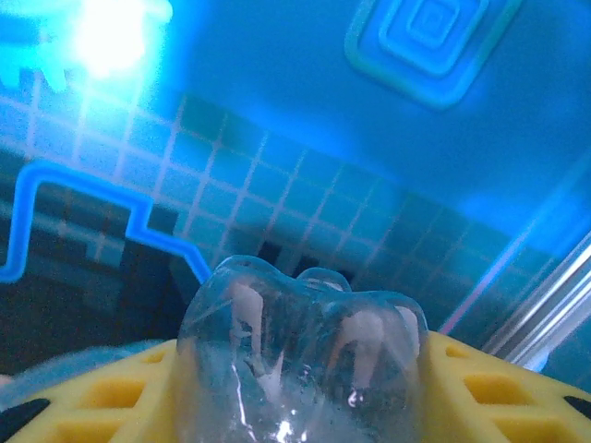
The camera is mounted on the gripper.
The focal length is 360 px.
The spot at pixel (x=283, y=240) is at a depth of 37.0 cm.
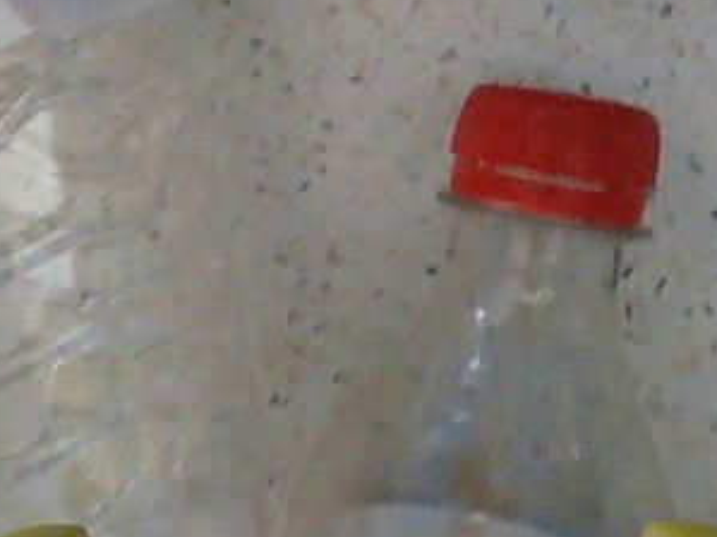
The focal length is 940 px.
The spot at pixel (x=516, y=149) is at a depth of 13.0 cm.
